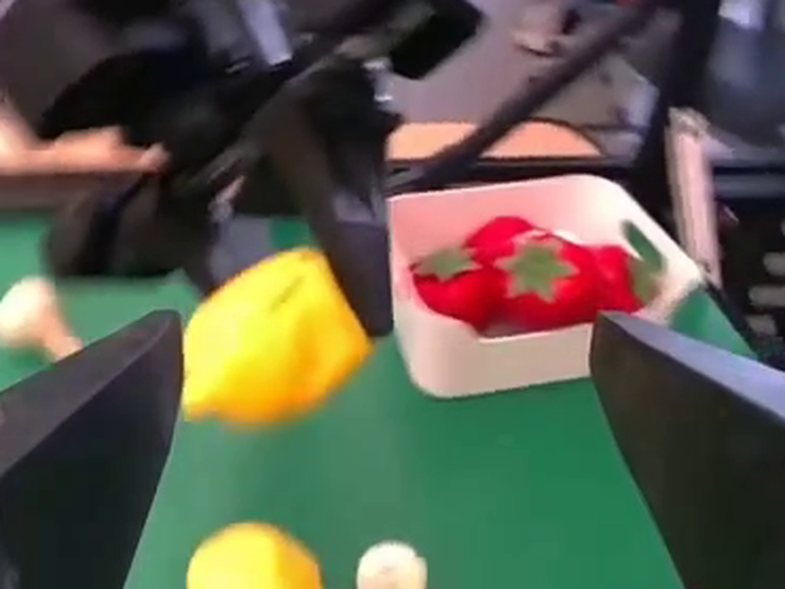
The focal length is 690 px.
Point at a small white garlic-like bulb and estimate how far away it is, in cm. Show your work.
Location: (394, 573)
Opposite edges: (356, 575), (426, 575)
Apparent size = 426 − 356 = 70 px
Physical size ≈ 3.5 cm
Distance = focal length × physical size ÷ apparent size = 690 × 3.5 ÷ 70 = 34.5 cm
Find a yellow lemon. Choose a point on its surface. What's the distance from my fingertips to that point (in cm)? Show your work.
Where the fingertips would meet: at (395, 354), depth ≈ 11.0 cm
Yellow lemon: at (252, 566), depth ≈ 33.1 cm
Forward = object depth − fingertip depth = 33.1 − 11.0 = 22.1 cm
Right of the fingertips ≈ -4.8 cm
Down from the fingertips ≈ 14.2 cm
Distance = √(forward² + right² + down²) = √(22.1² + (-4.8)² + 14.2²) = 26.7 cm
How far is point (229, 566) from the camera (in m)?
0.333
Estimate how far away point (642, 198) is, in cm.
65.4
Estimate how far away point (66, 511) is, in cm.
7.2
